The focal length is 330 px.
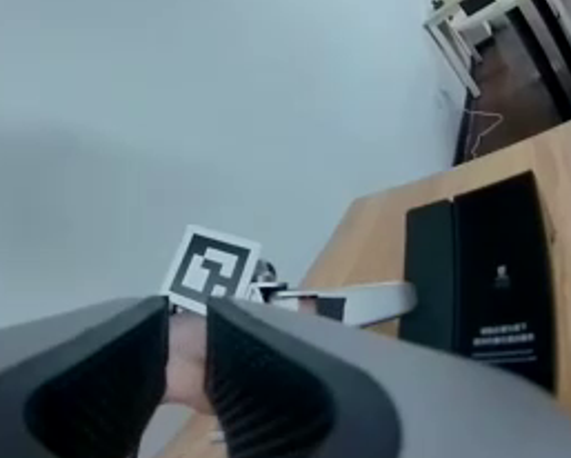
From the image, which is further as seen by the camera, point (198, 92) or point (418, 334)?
point (198, 92)

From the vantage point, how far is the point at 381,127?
1.530m

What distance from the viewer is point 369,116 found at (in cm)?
148.5

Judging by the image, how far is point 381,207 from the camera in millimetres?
608

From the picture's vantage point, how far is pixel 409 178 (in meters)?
1.610

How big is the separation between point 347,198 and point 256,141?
42.9 cm

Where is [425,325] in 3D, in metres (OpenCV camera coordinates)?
(0.112, 0.079, 0.282)

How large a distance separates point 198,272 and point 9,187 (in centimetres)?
57.6

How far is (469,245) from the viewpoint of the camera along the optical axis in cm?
27.5

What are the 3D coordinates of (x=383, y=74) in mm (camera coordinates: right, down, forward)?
(548, -772, 1676)

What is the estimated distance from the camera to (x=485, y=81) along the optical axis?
103.60 inches

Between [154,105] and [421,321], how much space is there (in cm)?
78.9

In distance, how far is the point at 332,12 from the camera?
4.948ft

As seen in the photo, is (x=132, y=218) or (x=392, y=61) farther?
(x=392, y=61)

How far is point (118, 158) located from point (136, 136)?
8.0 cm

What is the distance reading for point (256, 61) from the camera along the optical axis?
1.083m

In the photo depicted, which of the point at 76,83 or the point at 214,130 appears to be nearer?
the point at 76,83

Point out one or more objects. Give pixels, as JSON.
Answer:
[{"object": "telephone", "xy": [498, 274]}]
